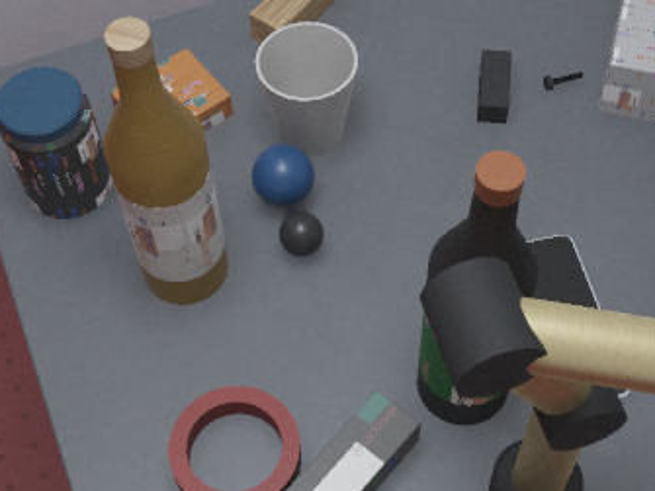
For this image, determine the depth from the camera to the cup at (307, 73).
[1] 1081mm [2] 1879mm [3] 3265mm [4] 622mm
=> 1
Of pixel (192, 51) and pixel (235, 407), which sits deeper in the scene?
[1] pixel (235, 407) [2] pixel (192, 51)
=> 2
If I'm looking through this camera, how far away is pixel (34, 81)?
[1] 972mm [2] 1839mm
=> 1
